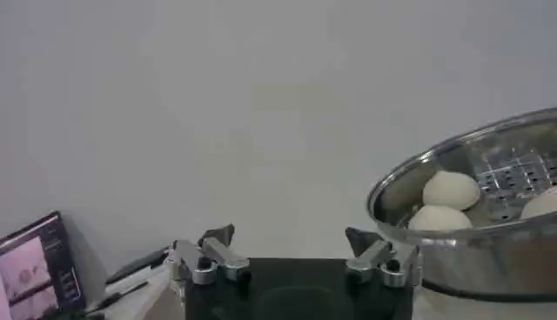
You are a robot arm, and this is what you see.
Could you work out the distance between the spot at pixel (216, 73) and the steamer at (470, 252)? I'd say 0.575 metres.
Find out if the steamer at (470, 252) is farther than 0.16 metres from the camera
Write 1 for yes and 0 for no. 1
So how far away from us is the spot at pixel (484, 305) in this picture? It's roughly 0.256 metres from the lens.
